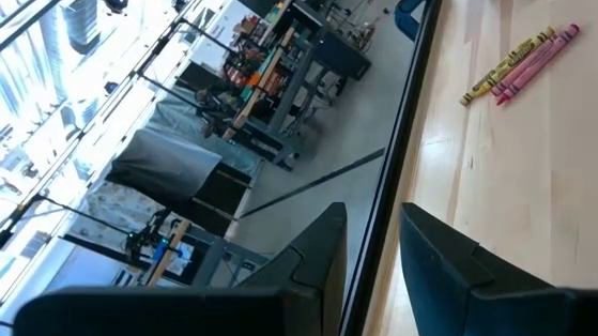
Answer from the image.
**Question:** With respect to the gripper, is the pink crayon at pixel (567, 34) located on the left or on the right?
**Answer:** right

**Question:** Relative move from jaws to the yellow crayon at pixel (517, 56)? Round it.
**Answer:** 16 cm right / 4 cm up / 27 cm forward

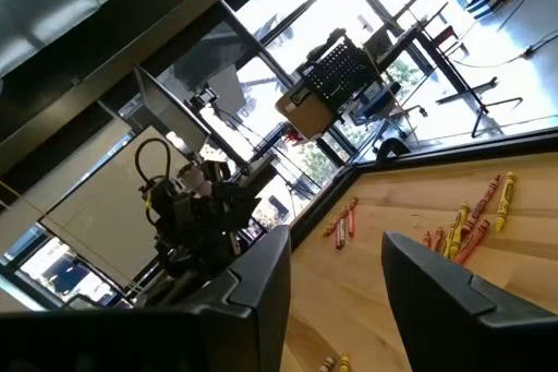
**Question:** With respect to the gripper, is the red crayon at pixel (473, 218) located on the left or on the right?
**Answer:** right

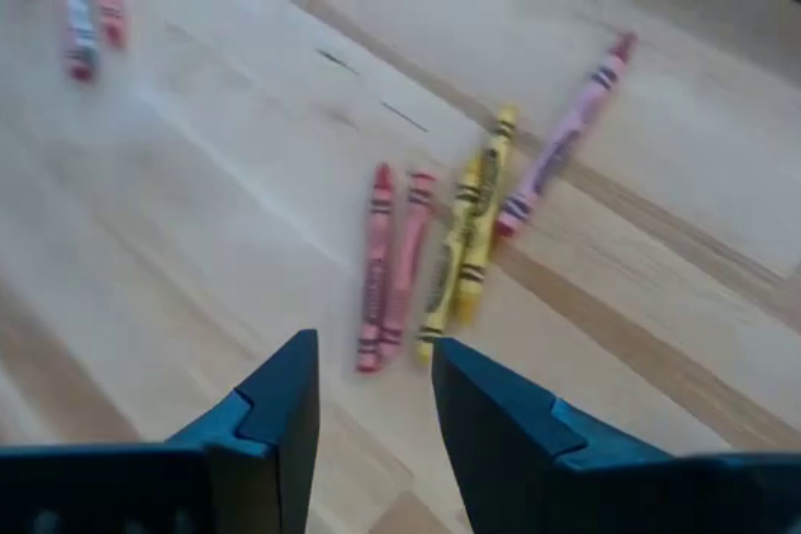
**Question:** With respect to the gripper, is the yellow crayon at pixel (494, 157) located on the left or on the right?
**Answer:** right

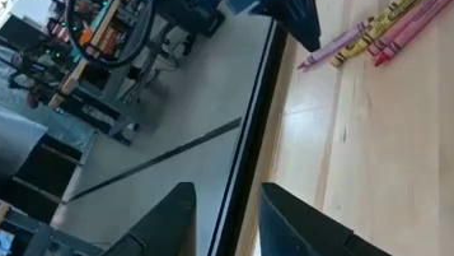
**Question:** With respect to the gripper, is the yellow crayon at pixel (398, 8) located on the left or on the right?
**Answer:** right

